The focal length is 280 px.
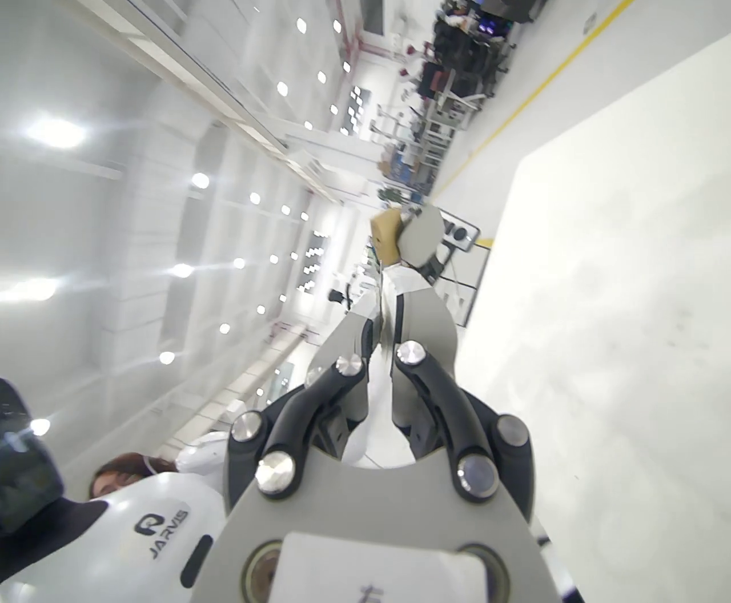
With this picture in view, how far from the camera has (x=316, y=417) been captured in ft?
0.235

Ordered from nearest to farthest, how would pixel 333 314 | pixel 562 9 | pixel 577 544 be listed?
pixel 577 544 → pixel 562 9 → pixel 333 314

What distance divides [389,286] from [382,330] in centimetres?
1.9

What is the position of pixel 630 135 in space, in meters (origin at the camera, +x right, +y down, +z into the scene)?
(0.351, -0.205, 0.334)

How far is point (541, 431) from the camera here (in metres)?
0.362

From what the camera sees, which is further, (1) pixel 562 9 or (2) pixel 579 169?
(1) pixel 562 9

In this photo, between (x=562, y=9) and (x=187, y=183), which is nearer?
(x=562, y=9)

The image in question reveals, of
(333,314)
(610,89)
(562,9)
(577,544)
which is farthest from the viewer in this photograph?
(333,314)

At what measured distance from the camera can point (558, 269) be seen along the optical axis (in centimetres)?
42.2

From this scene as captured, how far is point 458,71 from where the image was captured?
362.9cm

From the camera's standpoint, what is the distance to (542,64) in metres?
2.363

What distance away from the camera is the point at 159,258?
11.804ft

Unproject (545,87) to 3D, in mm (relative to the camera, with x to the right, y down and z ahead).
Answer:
(1507, -1705, 2180)

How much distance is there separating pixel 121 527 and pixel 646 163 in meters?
0.790

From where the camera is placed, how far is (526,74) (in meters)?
2.703

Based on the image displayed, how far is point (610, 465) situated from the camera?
25.1 centimetres

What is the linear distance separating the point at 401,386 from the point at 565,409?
0.361m

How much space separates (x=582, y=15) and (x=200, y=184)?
452.9cm

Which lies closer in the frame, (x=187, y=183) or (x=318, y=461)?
(x=318, y=461)

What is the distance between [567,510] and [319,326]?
6.871m

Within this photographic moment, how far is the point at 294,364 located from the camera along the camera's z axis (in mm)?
6758

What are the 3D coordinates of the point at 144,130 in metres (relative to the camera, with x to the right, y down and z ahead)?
(-2.520, -1.792, 2.867)

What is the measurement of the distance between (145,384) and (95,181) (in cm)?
296.9
